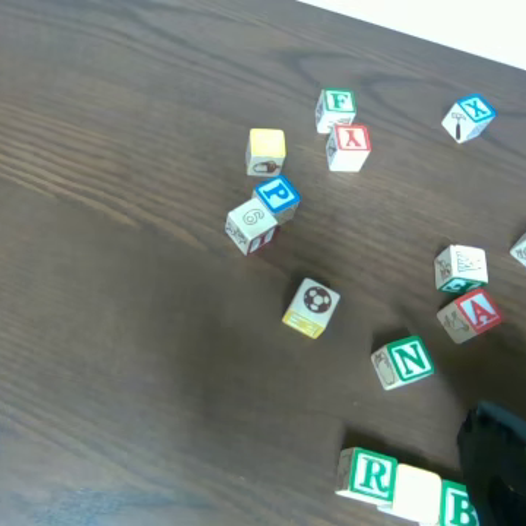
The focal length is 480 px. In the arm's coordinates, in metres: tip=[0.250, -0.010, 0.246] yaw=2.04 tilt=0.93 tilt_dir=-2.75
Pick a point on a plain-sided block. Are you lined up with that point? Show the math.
Plain-sided block: pixel (313, 306)
Going straight down, the gripper lands at: (178, 481)
Gap right in the picture: about 0.093 m
Gap up in the picture: about 0.119 m
Picture right, in the arm's axes = (cos(yaw), sin(yaw)) = (cos(2.04), sin(2.04)) = (-0.452, 0.892)
Picture up, in the arm's axes = (-sin(yaw), cos(yaw)) = (-0.892, -0.452)
Move = gap right * picture right + gap up * picture up = 0.093 * (-0.452, 0.892) + 0.119 * (-0.892, -0.452) = (-0.148, 0.029) m
Goal = tip + move = (0.250, -0.010) + (-0.148, 0.029) = (0.102, 0.019) m
Distance to move = sqrt((-0.148)^2 + 0.029^2) = 0.151 m
Lined up (within 0.02 m)? 0.151 >= 0.02, so no
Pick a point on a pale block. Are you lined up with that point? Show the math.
Pale block: pixel (252, 224)
Going straight down, the gripper lands at: (178, 481)
Gap right in the picture: about 0.048 m
Gap up in the picture: about 0.187 m
Picture right, in the arm's axes = (cos(yaw), sin(yaw)) = (cos(2.04), sin(2.04)) = (-0.452, 0.892)
Picture up, in the arm's axes = (-sin(yaw), cos(yaw)) = (-0.892, -0.452)
Move = gap right * picture right + gap up * picture up = 0.048 * (-0.452, 0.892) + 0.187 * (-0.892, -0.452) = (-0.189, -0.042) m
Goal = tip + move = (0.250, -0.010) + (-0.189, -0.042) = (0.061, -0.052) m
Distance to move = sqrt((-0.189)^2 + (-0.042)^2) = 0.194 m
Lined up (within 0.02 m)? 0.194 >= 0.02, so no
